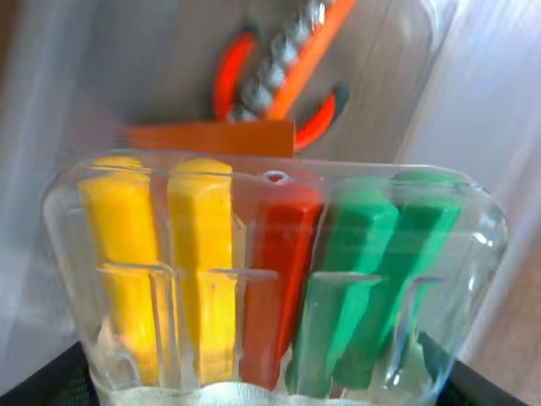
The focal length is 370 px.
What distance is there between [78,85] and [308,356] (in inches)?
7.88

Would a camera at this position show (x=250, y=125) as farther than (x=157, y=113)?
No

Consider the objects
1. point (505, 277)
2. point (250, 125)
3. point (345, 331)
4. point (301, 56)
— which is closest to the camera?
point (345, 331)

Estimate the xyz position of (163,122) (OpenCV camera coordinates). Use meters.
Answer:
(-0.061, -0.046, 0.207)

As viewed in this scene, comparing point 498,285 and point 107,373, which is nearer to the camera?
point 107,373

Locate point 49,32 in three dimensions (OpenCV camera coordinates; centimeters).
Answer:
(-12.0, -9.3, 19.2)

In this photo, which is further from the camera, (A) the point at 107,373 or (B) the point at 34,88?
(B) the point at 34,88

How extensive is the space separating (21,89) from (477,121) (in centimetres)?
26.4

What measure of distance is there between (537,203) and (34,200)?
0.312 m

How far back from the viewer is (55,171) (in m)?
0.209

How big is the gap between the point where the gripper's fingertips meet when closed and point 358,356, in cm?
3.8

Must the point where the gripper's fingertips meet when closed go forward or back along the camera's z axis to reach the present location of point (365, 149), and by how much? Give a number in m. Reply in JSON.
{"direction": "forward", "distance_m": 0.126}

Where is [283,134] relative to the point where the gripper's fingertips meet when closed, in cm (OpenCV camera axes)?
(1.1, -6.7, 8.3)

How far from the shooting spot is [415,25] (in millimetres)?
207

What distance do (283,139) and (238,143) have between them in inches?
0.88

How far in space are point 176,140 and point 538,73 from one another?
213 millimetres

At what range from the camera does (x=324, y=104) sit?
0.212 meters

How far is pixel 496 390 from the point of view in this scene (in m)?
0.059

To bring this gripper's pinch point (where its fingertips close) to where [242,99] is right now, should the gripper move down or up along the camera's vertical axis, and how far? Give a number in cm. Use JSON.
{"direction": "up", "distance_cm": 9.2}

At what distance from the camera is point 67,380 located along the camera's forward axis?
0.203ft

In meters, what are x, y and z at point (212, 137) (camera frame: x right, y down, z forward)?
(-0.029, -0.033, 0.183)

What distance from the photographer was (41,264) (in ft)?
0.724

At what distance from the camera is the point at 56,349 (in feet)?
0.769

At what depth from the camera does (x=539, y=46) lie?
0.216 m

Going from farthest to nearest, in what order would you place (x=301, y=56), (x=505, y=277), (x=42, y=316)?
1. (x=505, y=277)
2. (x=42, y=316)
3. (x=301, y=56)

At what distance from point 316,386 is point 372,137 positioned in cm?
17.8

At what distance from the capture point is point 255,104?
20.8 centimetres
